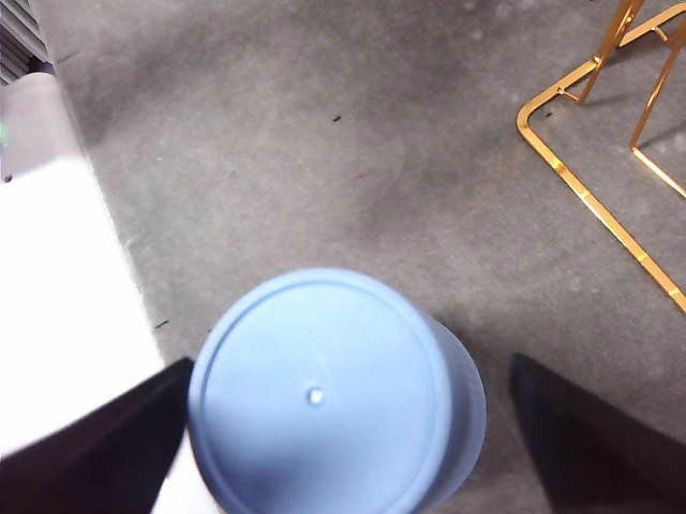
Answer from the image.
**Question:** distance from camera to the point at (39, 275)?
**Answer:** 11.8 in

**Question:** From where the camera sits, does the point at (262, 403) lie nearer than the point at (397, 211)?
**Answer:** Yes

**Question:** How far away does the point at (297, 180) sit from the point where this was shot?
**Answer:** 11.3 in

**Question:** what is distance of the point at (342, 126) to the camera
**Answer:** 11.6 in

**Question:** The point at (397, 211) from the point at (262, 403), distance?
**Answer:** 7.2 in

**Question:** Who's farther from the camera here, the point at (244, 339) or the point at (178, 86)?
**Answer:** The point at (178, 86)

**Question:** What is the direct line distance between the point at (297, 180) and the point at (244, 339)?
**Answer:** 7.6 in

